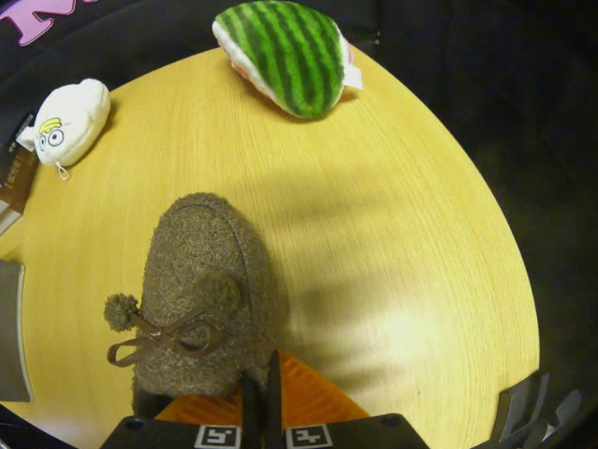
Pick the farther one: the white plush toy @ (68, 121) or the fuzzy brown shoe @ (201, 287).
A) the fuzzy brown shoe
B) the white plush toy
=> B) the white plush toy
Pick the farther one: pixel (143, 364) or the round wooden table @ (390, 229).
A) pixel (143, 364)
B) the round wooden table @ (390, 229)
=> B) the round wooden table @ (390, 229)
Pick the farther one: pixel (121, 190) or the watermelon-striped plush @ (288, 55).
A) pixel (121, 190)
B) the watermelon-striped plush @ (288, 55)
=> A) pixel (121, 190)
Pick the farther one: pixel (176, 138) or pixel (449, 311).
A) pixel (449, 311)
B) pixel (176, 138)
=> B) pixel (176, 138)
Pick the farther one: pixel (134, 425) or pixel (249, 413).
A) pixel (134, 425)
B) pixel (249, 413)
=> B) pixel (249, 413)
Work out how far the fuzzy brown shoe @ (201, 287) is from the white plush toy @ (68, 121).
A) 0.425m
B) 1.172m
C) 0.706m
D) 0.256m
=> A) 0.425m
